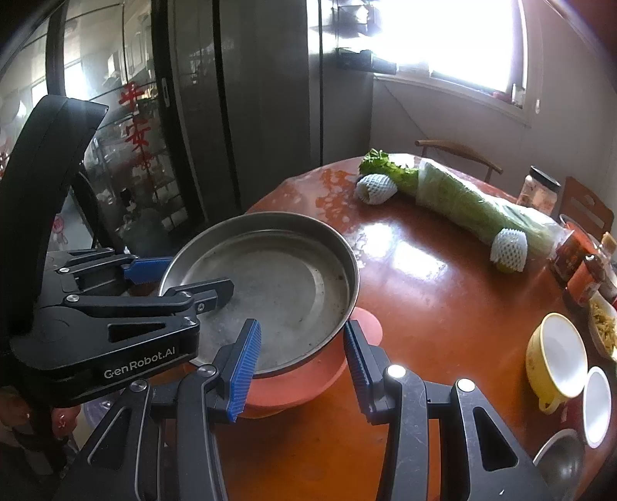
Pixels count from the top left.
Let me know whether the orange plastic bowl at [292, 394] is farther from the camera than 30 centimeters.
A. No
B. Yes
A. No
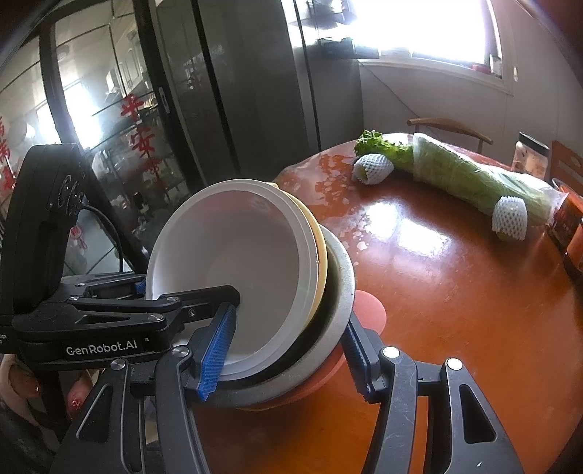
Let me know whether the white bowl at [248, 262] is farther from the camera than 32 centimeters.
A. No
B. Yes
A. No
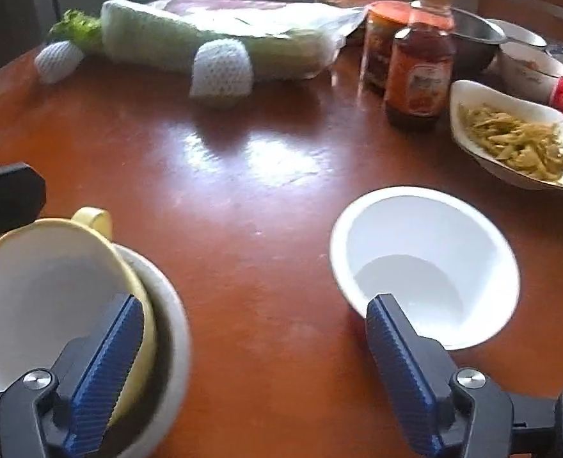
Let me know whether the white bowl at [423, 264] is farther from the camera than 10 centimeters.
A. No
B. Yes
B. Yes
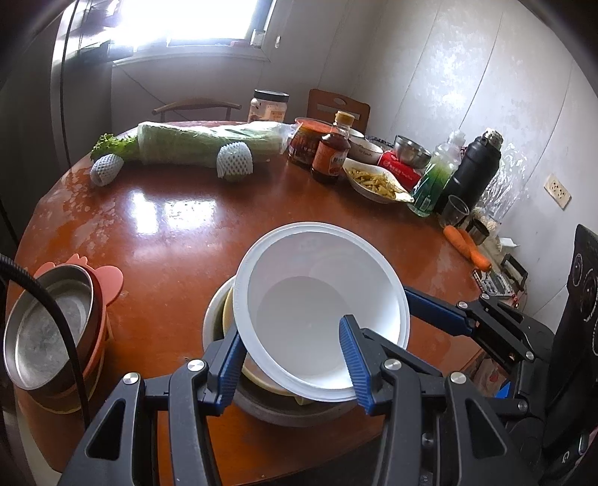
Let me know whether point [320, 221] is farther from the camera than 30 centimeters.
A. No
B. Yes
B. Yes
